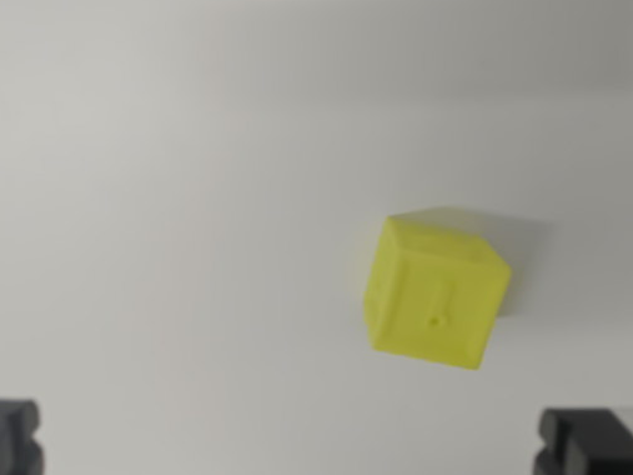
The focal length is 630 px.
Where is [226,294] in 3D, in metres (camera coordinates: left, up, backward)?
(0.051, -0.032, -0.355)

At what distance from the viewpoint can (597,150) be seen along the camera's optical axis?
33.6 cm

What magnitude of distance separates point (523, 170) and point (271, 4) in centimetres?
15.5

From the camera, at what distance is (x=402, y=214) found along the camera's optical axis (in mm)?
344

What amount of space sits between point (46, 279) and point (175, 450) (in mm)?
130

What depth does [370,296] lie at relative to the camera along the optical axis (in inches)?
13.35

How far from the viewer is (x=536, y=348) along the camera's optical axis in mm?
371

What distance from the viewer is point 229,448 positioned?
15.15 inches

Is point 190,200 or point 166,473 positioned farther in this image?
point 166,473

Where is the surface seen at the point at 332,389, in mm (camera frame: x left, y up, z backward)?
(-10, -90, -375)

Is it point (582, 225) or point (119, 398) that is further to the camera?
point (119, 398)

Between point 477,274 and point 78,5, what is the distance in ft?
0.756

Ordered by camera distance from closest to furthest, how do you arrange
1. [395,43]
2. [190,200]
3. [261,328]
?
[395,43] → [190,200] → [261,328]

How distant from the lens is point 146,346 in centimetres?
36.3

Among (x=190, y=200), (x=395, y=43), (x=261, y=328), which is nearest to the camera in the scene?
(x=395, y=43)

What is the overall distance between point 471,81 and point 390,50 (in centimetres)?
4.4

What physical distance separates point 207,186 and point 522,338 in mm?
198

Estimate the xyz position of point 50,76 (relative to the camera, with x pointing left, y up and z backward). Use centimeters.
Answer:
(13.3, 8.0, -31.6)

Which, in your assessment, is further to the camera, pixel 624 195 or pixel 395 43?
pixel 624 195

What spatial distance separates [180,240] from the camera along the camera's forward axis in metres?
0.344

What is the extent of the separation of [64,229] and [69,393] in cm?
10.2

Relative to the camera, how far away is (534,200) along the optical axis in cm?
34.4

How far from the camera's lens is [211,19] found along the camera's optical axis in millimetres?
311
